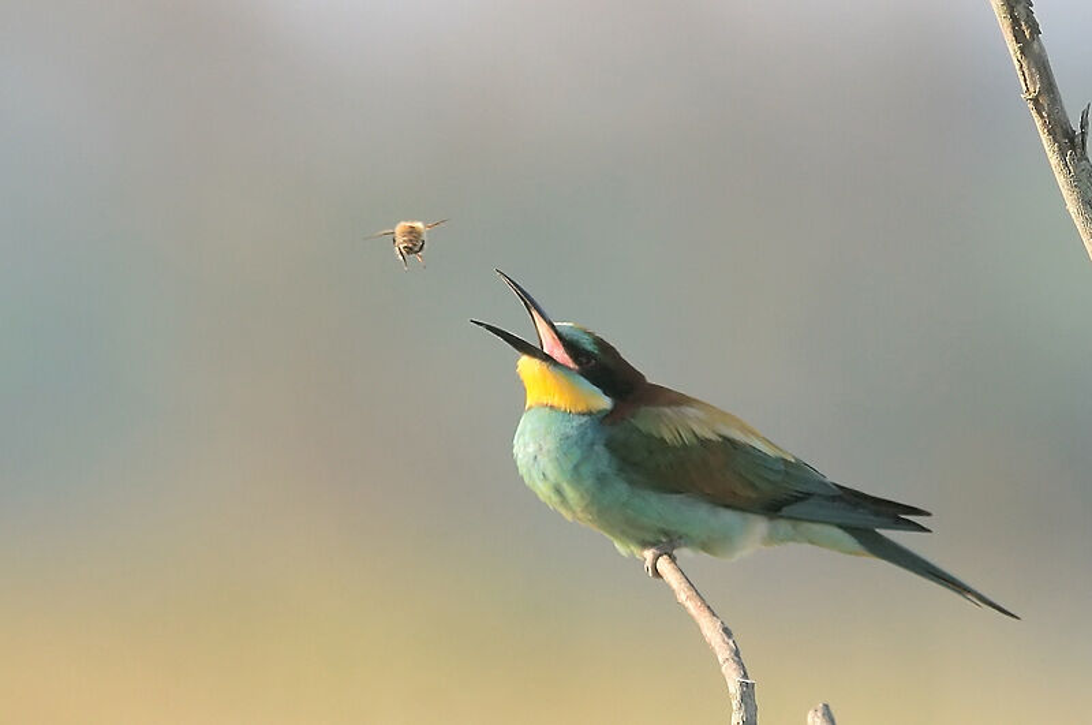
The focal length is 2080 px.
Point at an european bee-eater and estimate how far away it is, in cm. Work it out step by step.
Pixel: (677, 463)
Edge pixels: (472, 320), (1013, 615)
Size in the image = sqrt((1013 - 472)**2 + (615 - 320)**2) = 616 px
Physical size ~ 27.0 cm
Distance from the camera = focal length * physical size / size in the image = 2080 * 27.0 / 616 = 91.2 cm
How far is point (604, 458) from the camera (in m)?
0.909
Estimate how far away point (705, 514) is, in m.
0.916
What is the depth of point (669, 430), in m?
0.911
